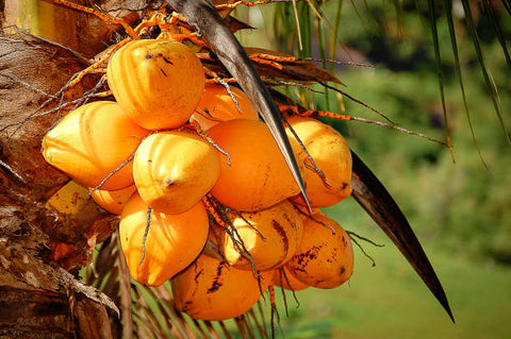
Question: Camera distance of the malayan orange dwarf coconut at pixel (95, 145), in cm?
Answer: About 144.9 cm from the camera.

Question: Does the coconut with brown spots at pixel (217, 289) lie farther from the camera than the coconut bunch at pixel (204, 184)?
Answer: Yep

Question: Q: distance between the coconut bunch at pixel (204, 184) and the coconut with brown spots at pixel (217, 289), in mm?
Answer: roughly 316 mm

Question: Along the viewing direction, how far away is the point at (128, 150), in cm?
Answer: Looks like 146.7 cm.

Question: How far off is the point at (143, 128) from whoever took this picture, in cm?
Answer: Somewhere near 148.3 cm.

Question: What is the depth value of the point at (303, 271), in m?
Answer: Roughly 1.709 m from the viewpoint.

